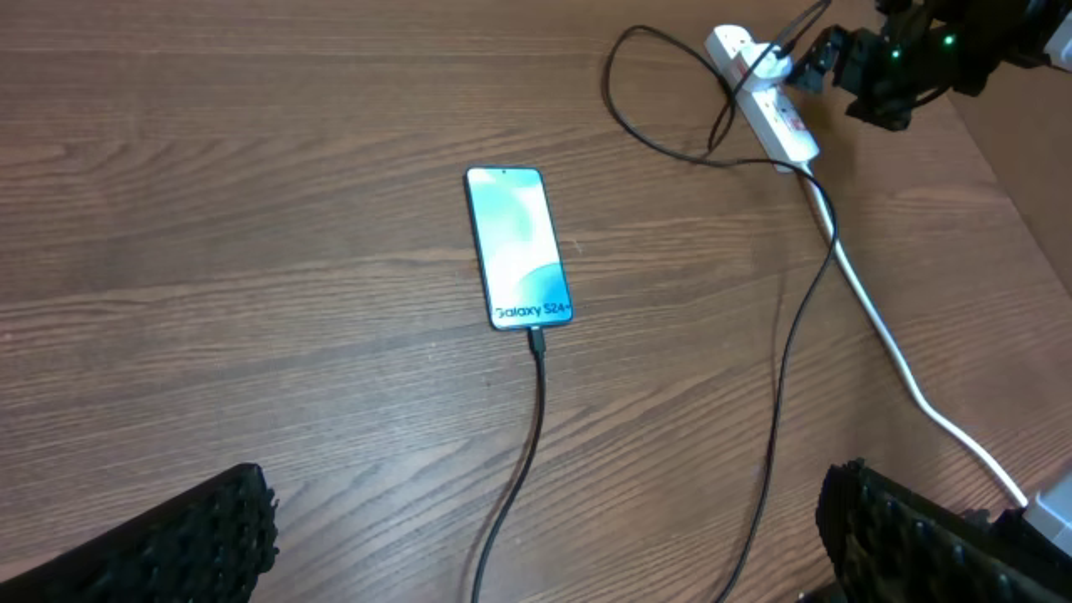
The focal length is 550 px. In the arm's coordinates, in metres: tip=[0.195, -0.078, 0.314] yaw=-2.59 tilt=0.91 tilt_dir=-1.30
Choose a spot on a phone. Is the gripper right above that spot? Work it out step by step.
Phone: pixel (526, 290)
Going straight down, the gripper lands at: (373, 524)
Gap right in the picture ≈ 0.105 m
Gap up in the picture ≈ 0.192 m
Picture right, in the arm's axes = (cos(yaw), sin(yaw)) = (cos(-2.59), sin(-2.59)) = (-0.852, -0.524)
Picture up, in the arm's axes = (-sin(yaw), cos(yaw)) = (0.524, -0.852)
Move = gap right * picture right + gap up * picture up = 0.105 * (-0.852, -0.524) + 0.192 * (0.524, -0.852) = (0.011, -0.219) m
Target = tip + move = (0.195, -0.078) + (0.011, -0.219) = (0.206, -0.297) m
Distance to move = sqrt(0.011^2 + (-0.219)^2) = 0.219 m
Lined up (within 0.02 m)? 0.219 >= 0.02, so no
